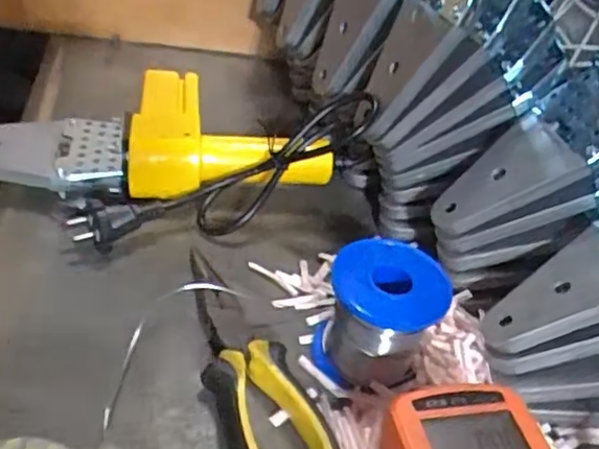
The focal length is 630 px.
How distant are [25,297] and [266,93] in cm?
32.0

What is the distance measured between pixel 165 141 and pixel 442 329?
0.21 metres

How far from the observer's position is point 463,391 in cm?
28.2

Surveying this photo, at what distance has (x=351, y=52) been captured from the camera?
1.393 feet

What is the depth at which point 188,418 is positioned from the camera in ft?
1.04

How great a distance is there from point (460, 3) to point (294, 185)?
17.6 centimetres

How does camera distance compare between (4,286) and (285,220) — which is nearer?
(4,286)

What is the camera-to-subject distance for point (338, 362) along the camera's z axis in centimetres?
35.4

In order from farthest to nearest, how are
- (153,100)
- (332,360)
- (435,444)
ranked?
(153,100) → (332,360) → (435,444)

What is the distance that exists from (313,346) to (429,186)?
5.67 inches

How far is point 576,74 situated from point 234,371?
10.73 inches

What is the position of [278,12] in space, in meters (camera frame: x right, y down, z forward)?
(-0.017, -0.177, 0.523)

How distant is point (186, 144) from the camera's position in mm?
419

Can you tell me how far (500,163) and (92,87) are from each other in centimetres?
36.6

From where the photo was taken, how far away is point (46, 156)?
0.42 metres

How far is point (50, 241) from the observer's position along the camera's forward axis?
1.287 ft

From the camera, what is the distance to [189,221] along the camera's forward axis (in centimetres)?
43.8

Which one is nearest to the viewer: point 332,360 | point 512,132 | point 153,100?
point 332,360

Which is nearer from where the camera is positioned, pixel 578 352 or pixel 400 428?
pixel 400 428

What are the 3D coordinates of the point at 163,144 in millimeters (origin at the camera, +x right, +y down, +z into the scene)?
(-90, -53, 417)

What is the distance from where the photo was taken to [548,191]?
1.183 ft

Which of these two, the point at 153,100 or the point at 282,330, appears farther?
the point at 153,100

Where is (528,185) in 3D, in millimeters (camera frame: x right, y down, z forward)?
(132, -23, 361)
